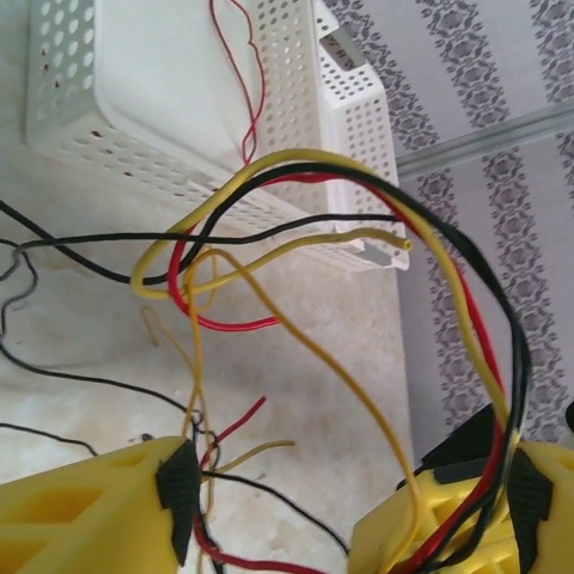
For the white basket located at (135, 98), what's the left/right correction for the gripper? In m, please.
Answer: left by 0.172
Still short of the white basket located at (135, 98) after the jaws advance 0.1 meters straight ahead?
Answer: Yes
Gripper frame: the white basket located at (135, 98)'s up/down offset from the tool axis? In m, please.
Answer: up by 0.047
